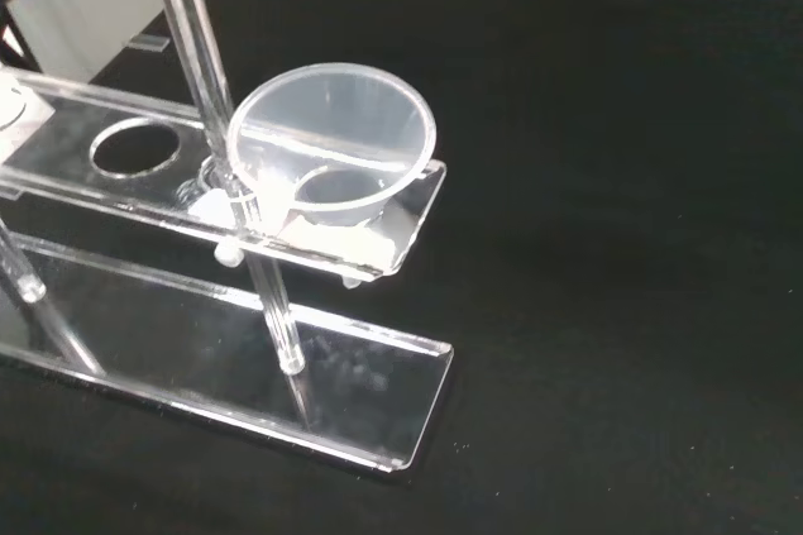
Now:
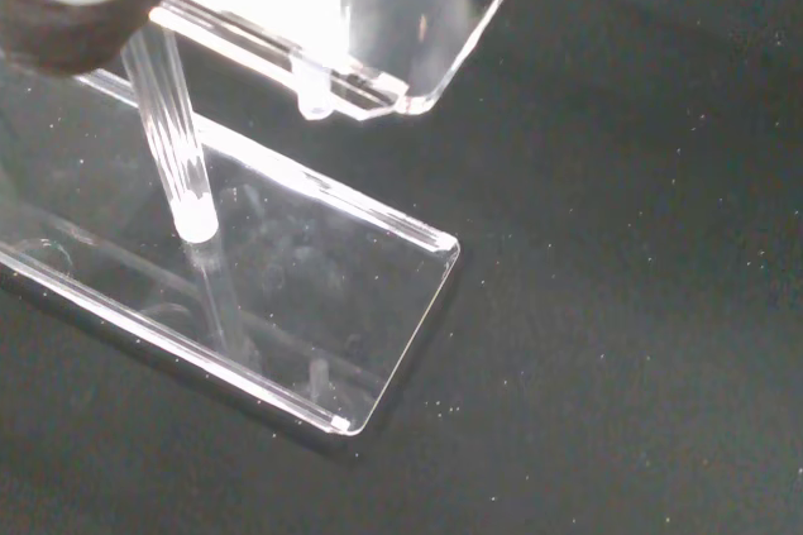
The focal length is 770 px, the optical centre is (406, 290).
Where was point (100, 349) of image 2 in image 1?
[247, 446]
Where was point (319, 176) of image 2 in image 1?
[360, 322]
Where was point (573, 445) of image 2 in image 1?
[542, 455]
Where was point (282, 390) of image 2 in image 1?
[358, 451]
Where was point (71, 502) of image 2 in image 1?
[246, 534]
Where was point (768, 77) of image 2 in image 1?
[638, 211]
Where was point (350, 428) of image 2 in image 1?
[403, 463]
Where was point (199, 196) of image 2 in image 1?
[293, 347]
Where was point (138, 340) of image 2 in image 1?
[268, 438]
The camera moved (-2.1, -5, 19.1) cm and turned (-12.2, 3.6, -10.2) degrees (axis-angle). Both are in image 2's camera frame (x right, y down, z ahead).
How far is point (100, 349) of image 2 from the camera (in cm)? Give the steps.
Same point in image 1: (247, 446)
Lens distortion: small
With the camera's turn undone = (247, 446) rotated by (12.2, -3.6, 10.2) degrees = (188, 247)
Shift in y = 247 - 349 = -102 px
Pixels from centre = 247 - 290 = -43 px
Depth = (focal length · move down - pixels from centre · move ahead) / shift = (770 · (-5) - (-43) · 19.1) / (-102) = (-3850 - (-821.3)) / (-102) = -3028.7 / (-102) = 29.7 cm
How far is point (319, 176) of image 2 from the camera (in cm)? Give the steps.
Same point in image 1: (360, 322)
Lens distortion: small
With the camera's turn undone = (360, 322) rotated by (12.2, -3.6, 10.2) degrees = (320, 144)
Shift in y = 144 - 176 = -32 px
Pixels from centre = 144 - 290 = -146 px
Depth = (focal length · move down - pixels from centre · move ahead) / shift = (770 · (-5) - (-146) · 19.1) / (-32) = (-3850 - (-2788.6)) / (-32) = -1061.4 / (-32) = 33.2 cm
